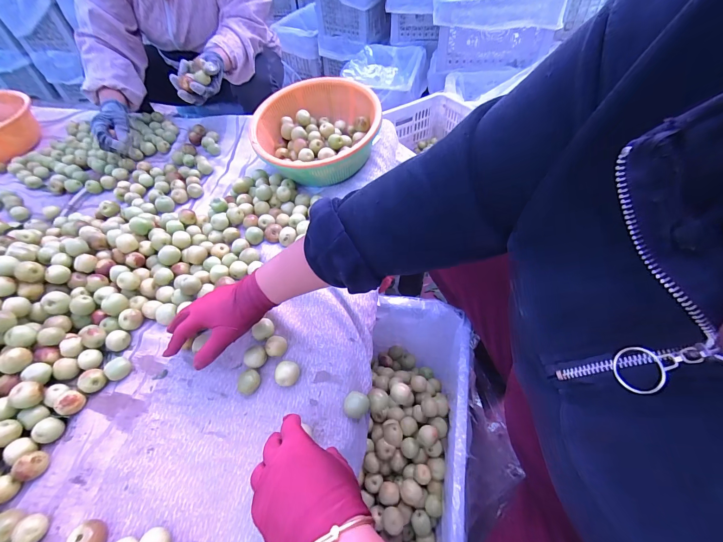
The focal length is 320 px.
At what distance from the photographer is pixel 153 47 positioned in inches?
36.99

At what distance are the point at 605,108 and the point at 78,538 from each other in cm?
56.0

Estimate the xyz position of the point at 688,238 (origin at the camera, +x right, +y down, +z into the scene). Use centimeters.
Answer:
(13.6, -1.3, 13.3)

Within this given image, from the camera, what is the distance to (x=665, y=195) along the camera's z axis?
133 millimetres

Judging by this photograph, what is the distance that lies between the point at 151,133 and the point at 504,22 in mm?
1383

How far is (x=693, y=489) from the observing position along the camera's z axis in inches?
5.49

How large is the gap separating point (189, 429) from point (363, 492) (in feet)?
0.956

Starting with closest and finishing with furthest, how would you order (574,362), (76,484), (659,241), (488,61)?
1. (659,241)
2. (574,362)
3. (76,484)
4. (488,61)

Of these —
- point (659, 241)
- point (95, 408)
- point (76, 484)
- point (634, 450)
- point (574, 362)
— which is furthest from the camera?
point (95, 408)

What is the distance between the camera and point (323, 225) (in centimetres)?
32.2

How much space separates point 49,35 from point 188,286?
76.19 inches

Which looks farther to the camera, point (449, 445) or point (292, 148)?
point (292, 148)

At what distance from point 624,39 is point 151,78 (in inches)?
50.76

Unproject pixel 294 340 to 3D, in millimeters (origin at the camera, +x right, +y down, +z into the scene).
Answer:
(-94, 98, 448)

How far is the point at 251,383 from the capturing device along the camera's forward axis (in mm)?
409

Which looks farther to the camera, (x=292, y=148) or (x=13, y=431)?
(x=292, y=148)

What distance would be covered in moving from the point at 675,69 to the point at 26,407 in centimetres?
67.9

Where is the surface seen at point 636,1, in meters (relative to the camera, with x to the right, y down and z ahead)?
(0.140, -0.137, 0.162)

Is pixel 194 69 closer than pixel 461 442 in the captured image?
No

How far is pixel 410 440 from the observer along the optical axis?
52.4 centimetres

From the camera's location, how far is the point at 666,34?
0.146 meters

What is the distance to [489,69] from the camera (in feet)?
4.648

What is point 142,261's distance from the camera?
542 mm
